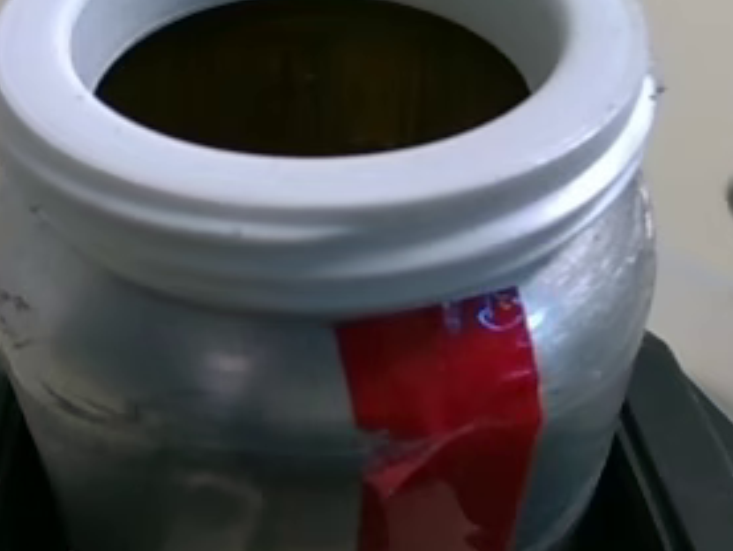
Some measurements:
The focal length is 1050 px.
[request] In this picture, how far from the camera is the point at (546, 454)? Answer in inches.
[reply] 3.0 in
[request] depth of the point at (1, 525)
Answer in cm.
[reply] 8.1 cm
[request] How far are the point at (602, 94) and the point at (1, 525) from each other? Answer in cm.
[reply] 5.6 cm
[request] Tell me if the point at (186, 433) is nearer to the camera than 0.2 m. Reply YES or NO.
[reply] YES
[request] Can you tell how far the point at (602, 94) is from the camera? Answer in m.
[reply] 0.073 m
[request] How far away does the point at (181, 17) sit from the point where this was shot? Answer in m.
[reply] 0.090 m
